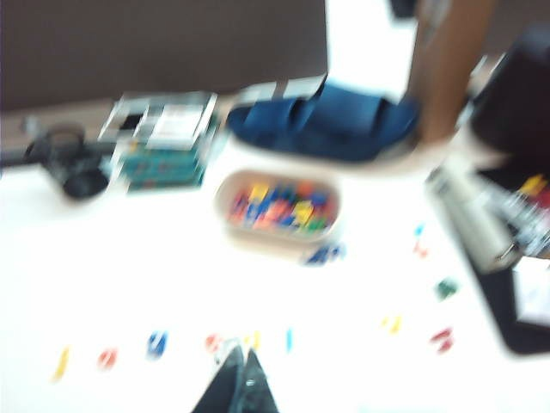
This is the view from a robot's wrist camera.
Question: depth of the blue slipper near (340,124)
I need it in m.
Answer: 0.58 metres

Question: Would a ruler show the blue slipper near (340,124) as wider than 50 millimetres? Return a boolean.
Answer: True

